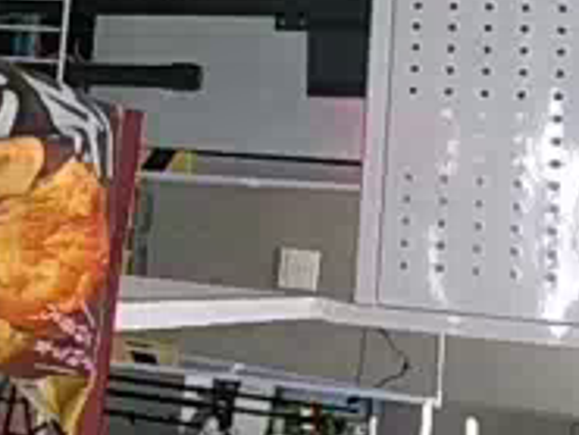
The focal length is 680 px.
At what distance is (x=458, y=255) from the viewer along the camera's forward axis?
530 millimetres

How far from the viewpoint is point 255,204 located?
7.165ft

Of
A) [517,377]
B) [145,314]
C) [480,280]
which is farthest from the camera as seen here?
[517,377]

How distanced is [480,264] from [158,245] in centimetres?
176.2

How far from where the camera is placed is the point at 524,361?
214.8 centimetres

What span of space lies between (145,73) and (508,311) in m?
1.364

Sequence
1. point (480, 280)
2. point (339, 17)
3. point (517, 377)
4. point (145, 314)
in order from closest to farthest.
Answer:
1. point (145, 314)
2. point (480, 280)
3. point (339, 17)
4. point (517, 377)

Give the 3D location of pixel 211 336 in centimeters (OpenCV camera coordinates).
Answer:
(-25.5, 37.4, 217.9)

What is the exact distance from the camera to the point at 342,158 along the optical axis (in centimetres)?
221.7

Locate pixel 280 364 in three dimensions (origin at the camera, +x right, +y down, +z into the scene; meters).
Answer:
(-0.039, 0.451, 2.167)

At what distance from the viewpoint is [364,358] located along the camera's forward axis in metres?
2.133

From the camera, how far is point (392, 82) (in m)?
0.535

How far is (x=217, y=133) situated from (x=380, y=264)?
1740 millimetres

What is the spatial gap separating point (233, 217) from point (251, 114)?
1.122 ft

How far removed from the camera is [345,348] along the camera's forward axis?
2.157 meters

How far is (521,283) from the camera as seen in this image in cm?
52.7

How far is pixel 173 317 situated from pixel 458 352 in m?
1.872

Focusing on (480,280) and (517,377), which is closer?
(480,280)

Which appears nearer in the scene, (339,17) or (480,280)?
(480,280)

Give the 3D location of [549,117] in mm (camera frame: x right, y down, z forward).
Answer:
(187, -75, 528)

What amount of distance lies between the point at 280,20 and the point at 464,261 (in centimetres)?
104.3

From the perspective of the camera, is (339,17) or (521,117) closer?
(521,117)

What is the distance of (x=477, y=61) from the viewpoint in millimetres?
532
